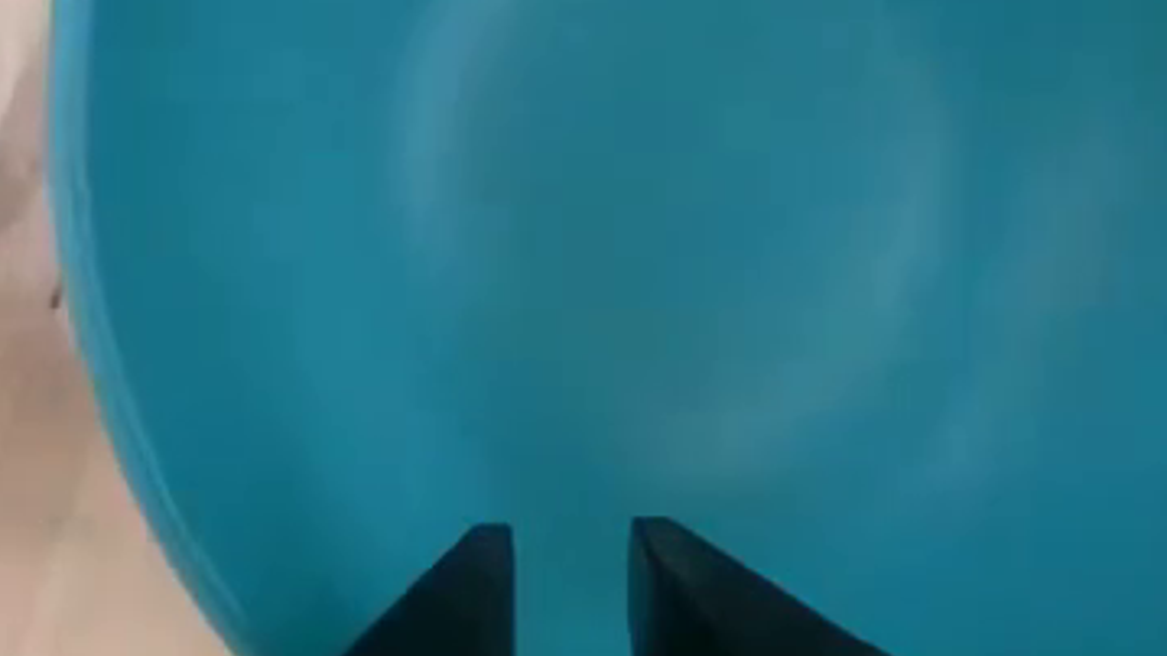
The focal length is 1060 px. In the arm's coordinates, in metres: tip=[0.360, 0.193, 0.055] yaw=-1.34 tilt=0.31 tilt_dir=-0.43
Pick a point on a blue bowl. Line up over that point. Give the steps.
Blue bowl: pixel (824, 173)
Going straight down, the gripper lands at: (498, 502)
Gap right in the image: about 0.049 m
Gap up in the image: about 0.045 m
Image right, in the arm's axes = (cos(yaw), sin(yaw)) = (cos(-1.34), sin(-1.34)) = (0.229, -0.973)
Image up, in the arm's axes = (-sin(yaw), cos(yaw)) = (0.973, 0.229)
Move = gap right * image right + gap up * image up = 0.049 * (0.229, -0.973) + 0.045 * (0.973, 0.229) = (0.055, -0.037) m
New position = tip + move = (0.360, 0.193) + (0.055, -0.037) = (0.415, 0.156) m
Length of the move = sqrt(0.055^2 + (-0.037)^2) = 0.066 m
Already lined up (within 0.02 m)? 0.066 >= 0.02, so no
